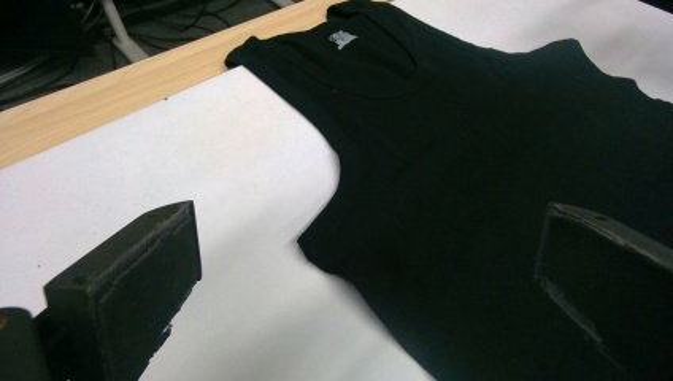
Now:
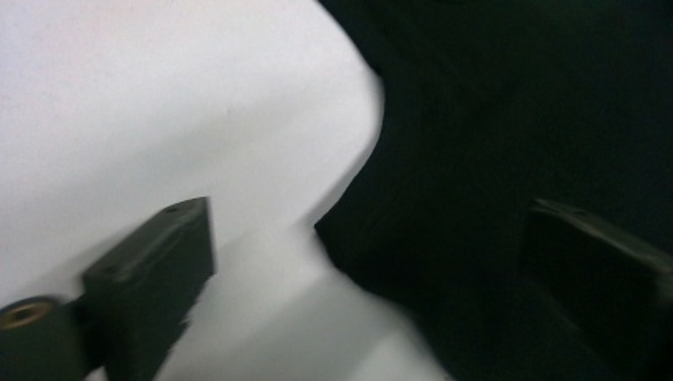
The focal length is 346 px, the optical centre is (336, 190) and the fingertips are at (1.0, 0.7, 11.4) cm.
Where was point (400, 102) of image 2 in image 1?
[349, 170]
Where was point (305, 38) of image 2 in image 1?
[295, 139]
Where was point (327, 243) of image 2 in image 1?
[304, 249]
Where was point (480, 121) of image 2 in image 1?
[402, 173]
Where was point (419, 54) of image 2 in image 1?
[364, 138]
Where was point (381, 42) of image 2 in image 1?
[340, 134]
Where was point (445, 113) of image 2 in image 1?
[378, 172]
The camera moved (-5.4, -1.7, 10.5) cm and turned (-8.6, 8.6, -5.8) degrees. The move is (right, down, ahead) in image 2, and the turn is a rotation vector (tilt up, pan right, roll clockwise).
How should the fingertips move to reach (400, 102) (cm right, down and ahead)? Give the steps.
Match in image 1: (349, 170)
Lens distortion: small
Without the rotation = (349, 170) rotated by (8.6, -8.6, 5.8) degrees = (301, 116)
Parallax in x = 301 − 400 = -99 px
Pixels from centre = 301 − 336 = -35 px
Depth = (focal length × move right − pixels from centre × move ahead) / parallax = (346 × (-5.4) − (-35) × 10.5) / (-99) = (-1868.4 − (-367.5)) / (-99) = -1500.9 / (-99) = 15.2 cm
Right of the camera = (x − centre x) × depth / focal length = (400 − 336) × 15.2 / 346 = 2.8 cm
Down from the camera = (y − centre y) × depth / focal length = (102 − 190) × 15.2 / 346 = -3.9 cm
From the fingertips = (right, down, depth) − fingertips = (2.8, -3.9, 15.2) − (1.0, 0.7, 11.4) = (1.8, -4.6, 3.8) cm
Between the fingers? no
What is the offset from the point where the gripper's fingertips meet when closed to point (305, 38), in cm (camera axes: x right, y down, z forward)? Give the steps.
Match in image 1: (295, 139)
Lens distortion: small
Without the rotation = (295, 139) rotated by (8.6, -8.6, 5.8) degrees = (247, 75)
Parallax in x = 247 − 305 = -58 px
Pixels from centre = 247 − 336 = -89 px
Depth = (focal length × move right − pixels from centre × move ahead) / parallax = (346 × (-5.4) − (-89) × 10.5) / (-58) = (-1868.4 − (-934.5)) / (-58) = -933.9 / (-58) = 16.1 cm
Right of the camera = (x − centre x) × depth / focal length = (305 − 336) × 16.1 / 346 = -1.4 cm
Down from the camera = (y − centre y) × depth / focal length = (38 − 190) × 16.1 / 346 = -7.1 cm
From the fingertips = (right, down, depth) − fingertips = (-1.4, -7.1, 16.1) − (1.0, 0.7, 11.4) = (-2.4, -7.8, 4.7) cm
Between the fingers? no
